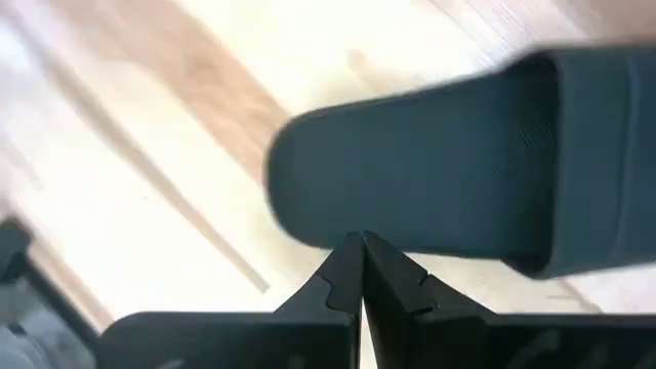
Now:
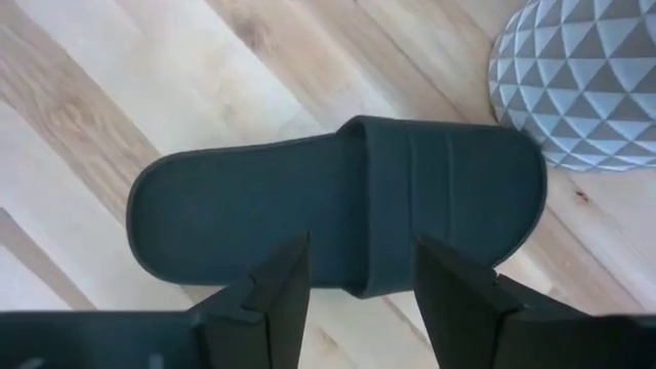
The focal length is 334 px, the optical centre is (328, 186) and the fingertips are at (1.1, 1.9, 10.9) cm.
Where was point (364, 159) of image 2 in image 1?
[554, 101]
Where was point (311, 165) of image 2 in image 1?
[467, 115]
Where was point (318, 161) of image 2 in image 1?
[477, 110]
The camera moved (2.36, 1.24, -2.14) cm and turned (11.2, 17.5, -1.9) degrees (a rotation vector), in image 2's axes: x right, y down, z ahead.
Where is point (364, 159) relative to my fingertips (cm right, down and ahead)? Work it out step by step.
In image 1: (554, 101)
Lens distortion: small
Corrected for the turn = (554, 101) rotated by (-11.2, -17.5, 1.9) degrees = (425, 180)
Parallax in x = 425 - 364 = 61 px
Pixels from centre = 425 - 328 = 97 px
Depth = (focal length · move right - pixels from centre · move ahead) / parallax = (334 · 2.36 - 97 · (-2.14)) / 61 = (788.24 - (-207.58)) / 61 = 995.82 / 61 = 16.3 cm
Right of the camera = (x - centre x) · depth / focal length = (364 - 328) · 16.3 / 334 = 1.8 cm
Down from the camera = (y - centre y) · depth / focal length = (159 - 186) · 16.3 / 334 = -1.3 cm
From the fingertips = (right, down, depth) - fingertips = (1.8, -1.3, 16.3) - (1.1, 1.9, 10.9) = (0.7, -3.2, 5.4) cm
Between the fingers? no
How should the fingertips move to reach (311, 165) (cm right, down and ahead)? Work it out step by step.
In image 1: (467, 115)
Lens distortion: small
Corrected for the turn = (467, 115) rotated by (-11.2, -17.5, 1.9) degrees = (357, 187)
Parallax in x = 357 - 311 = 46 px
Pixels from centre = 357 - 328 = 29 px
Depth = (focal length · move right - pixels from centre · move ahead) / parallax = (334 · 2.36 - 29 · (-2.14)) / 46 = (788.24 - (-62.06)) / 46 = 850.3 / 46 = 18.5 cm
Right of the camera = (x - centre x) · depth / focal length = (311 - 328) · 18.5 / 334 = -0.9 cm
Down from the camera = (y - centre y) · depth / focal length = (165 - 186) · 18.5 / 334 = -1.2 cm
From the fingertips = (right, down, depth) - fingertips = (-0.9, -1.2, 18.5) - (1.1, 1.9, 10.9) = (-2.0, -3.1, 7.6) cm
Between the fingers? no
